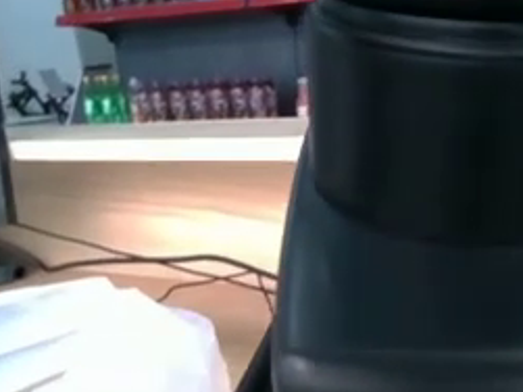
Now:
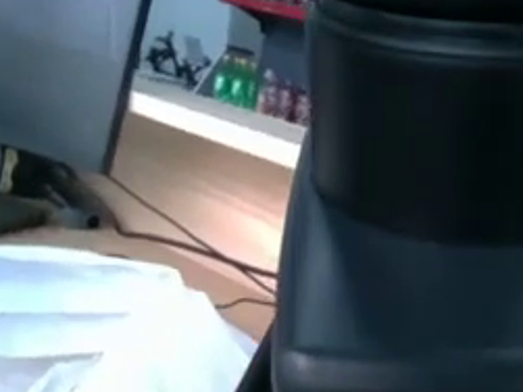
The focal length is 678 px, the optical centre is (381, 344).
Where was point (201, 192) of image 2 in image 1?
[107, 210]
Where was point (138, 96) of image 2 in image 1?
[17, 145]
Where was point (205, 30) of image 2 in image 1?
[55, 59]
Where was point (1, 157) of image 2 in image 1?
out of view
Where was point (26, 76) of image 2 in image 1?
out of view
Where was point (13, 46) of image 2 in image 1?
out of view
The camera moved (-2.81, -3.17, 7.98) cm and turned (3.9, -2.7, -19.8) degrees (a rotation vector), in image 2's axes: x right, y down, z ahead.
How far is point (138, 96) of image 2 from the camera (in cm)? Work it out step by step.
Same point in image 1: (17, 145)
Lens distortion: small
With the camera's turn undone = (17, 145) rotated by (-3.9, 2.7, 19.8) degrees = (141, 96)
Shift in x = 141 - 138 = 3 px, too small to triangulate
Depth ≈ 63.4 cm
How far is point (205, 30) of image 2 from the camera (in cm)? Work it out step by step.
Same point in image 1: (55, 59)
Lens distortion: small
With the camera's turn undone = (55, 59) rotated by (-3.9, 2.7, 19.8) degrees = (204, 33)
Shift in y = 33 - 30 = 3 px, too small to triangulate
Depth ≈ 244.5 cm
